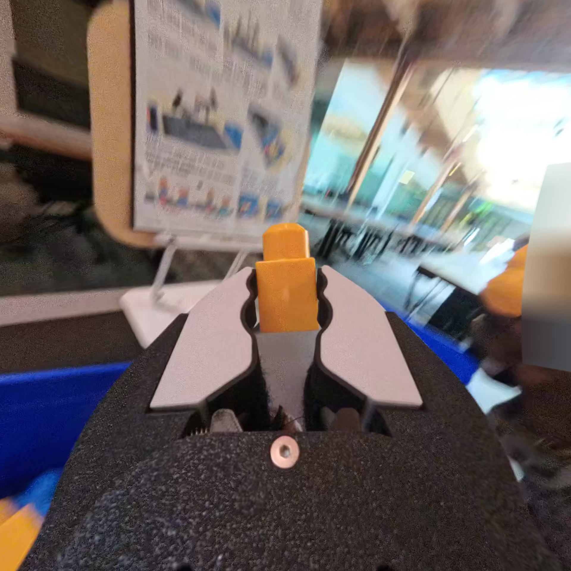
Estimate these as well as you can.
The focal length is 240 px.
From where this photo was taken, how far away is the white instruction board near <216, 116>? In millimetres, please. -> It's 322 mm away.
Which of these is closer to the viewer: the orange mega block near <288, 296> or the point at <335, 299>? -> Pretty sure it's the point at <335, 299>.
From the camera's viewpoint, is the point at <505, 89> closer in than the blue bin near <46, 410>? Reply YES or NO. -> NO
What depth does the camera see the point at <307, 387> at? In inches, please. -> 15.7 in or so.
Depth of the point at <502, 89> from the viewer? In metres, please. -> Roughly 3.840 m.
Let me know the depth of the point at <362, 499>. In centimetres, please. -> 4.3 cm, roughly.
